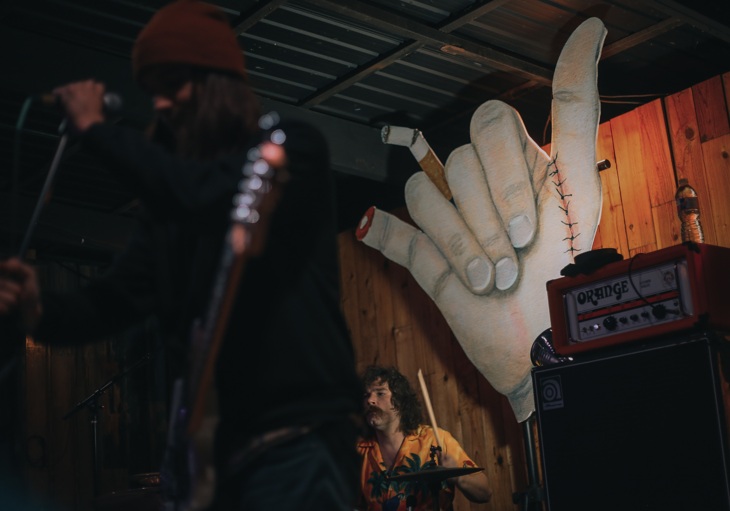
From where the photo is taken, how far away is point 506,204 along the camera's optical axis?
347cm

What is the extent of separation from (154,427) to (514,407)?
3152mm

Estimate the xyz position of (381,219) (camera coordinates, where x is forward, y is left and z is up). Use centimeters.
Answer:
(411, -9, 19)

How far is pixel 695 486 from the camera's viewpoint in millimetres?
2174

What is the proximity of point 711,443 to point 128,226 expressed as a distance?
3.98 m

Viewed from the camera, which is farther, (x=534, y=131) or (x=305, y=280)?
(x=534, y=131)

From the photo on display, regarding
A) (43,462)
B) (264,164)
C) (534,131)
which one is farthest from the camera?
(43,462)

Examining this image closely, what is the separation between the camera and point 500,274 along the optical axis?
348 cm

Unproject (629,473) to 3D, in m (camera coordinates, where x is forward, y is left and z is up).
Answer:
(2.34, -0.81, -0.67)

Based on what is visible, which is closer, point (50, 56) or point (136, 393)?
point (50, 56)

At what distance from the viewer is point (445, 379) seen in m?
4.22

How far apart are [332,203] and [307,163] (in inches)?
3.5

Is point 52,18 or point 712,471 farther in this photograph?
point 52,18

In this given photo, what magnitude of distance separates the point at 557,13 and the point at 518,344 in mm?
1416

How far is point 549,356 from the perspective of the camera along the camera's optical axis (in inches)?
114

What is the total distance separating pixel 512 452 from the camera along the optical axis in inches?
152

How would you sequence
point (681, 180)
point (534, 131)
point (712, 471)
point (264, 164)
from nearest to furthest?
point (264, 164) < point (712, 471) < point (681, 180) < point (534, 131)

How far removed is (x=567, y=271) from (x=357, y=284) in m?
2.29

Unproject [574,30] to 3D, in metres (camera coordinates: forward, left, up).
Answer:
(3.17, -0.87, 0.93)

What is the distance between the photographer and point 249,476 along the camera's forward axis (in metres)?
0.89

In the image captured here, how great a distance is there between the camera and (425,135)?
419 centimetres

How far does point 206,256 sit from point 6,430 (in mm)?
4974

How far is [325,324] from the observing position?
3.18 ft
